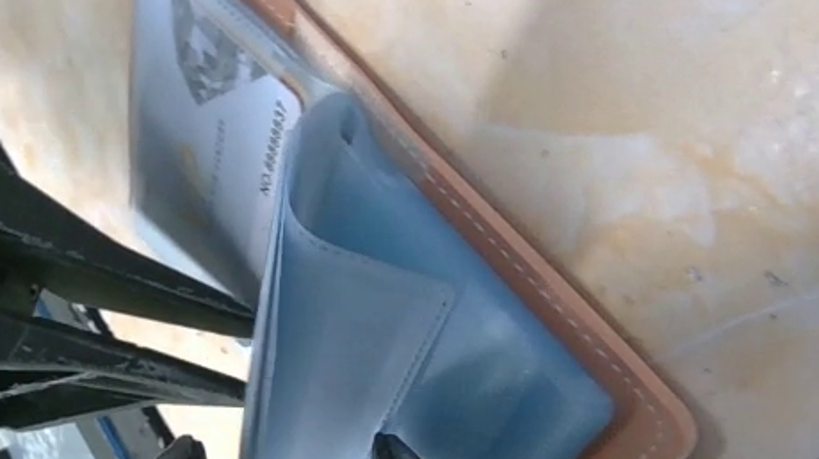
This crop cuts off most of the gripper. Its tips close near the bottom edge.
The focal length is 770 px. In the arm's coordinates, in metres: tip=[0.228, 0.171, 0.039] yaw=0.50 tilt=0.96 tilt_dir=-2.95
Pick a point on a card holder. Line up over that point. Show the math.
Card holder: pixel (645, 442)
Going straight down, the gripper lands at: (288, 451)
Gap right in the picture ~ 0.052 m
Gap up in the picture ~ 0.026 m
Picture right, in the arm's axes = (cos(yaw), sin(yaw)) = (cos(0.50), sin(0.50)) = (0.878, 0.479)
Picture up, in the arm's axes = (-sin(yaw), cos(yaw)) = (-0.479, 0.878)
Move = gap right * picture right + gap up * picture up = 0.052 * (0.878, 0.479) + 0.026 * (-0.479, 0.878) = (0.033, 0.048) m
Target = tip + move = (0.228, 0.171) + (0.033, 0.048) = (0.261, 0.219) m
Distance to move = sqrt(0.033**2 + 0.048**2) = 0.058 m
Lined up already (within 0.02 m)? 0.058 >= 0.02, so no
